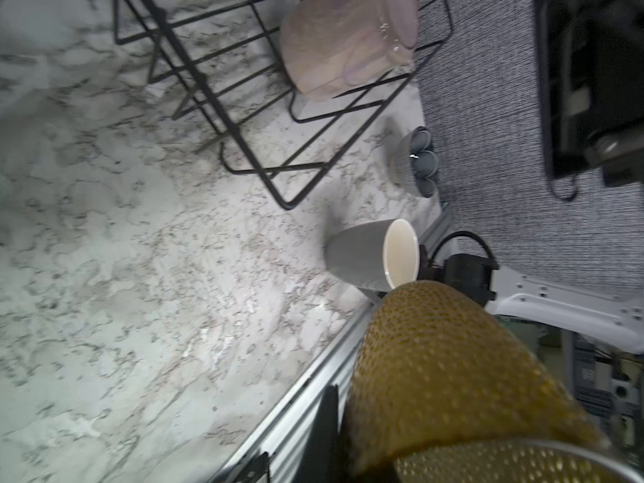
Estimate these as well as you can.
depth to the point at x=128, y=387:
211 mm.
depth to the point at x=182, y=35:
249 mm.
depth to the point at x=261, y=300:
292 mm.
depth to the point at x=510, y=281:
385 mm.
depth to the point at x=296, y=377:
321 mm.
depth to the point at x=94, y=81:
207 mm.
